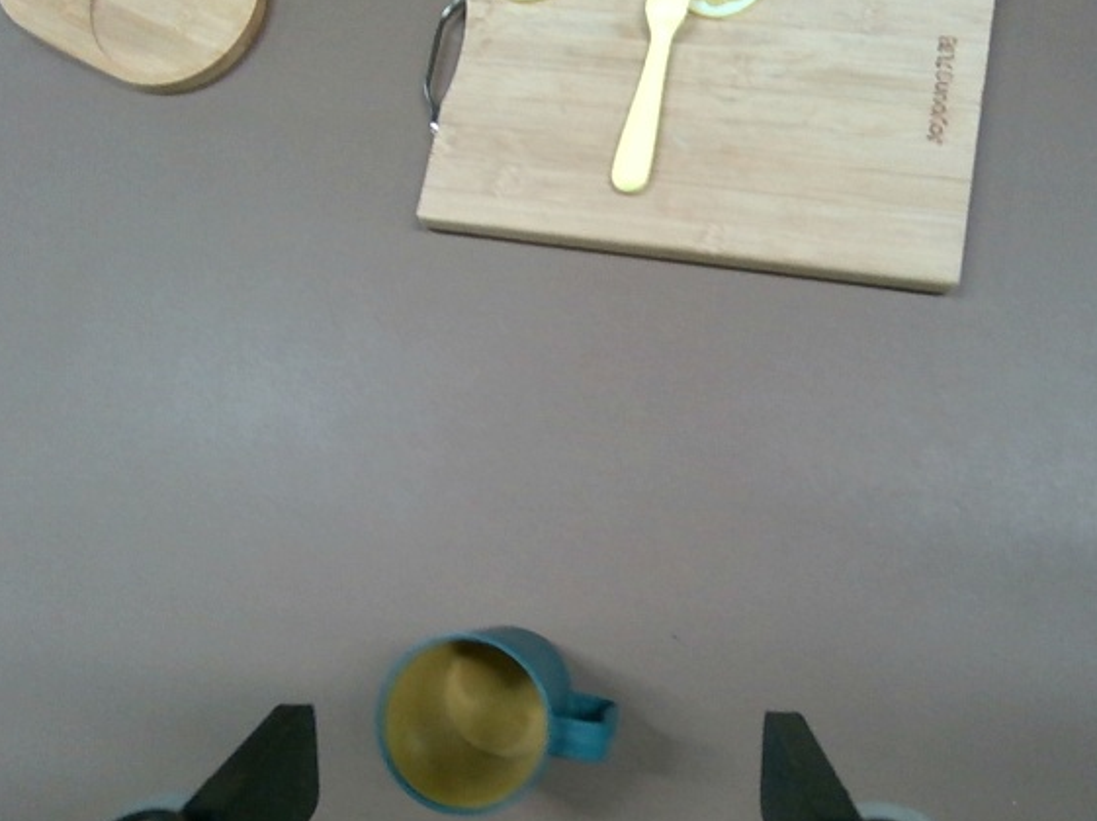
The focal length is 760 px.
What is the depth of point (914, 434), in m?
0.439
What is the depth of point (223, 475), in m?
0.485
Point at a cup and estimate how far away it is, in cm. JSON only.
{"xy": [480, 702], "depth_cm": 42.5}
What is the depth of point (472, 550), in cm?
45.9
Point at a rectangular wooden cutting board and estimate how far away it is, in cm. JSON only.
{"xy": [814, 153], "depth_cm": 45.4}
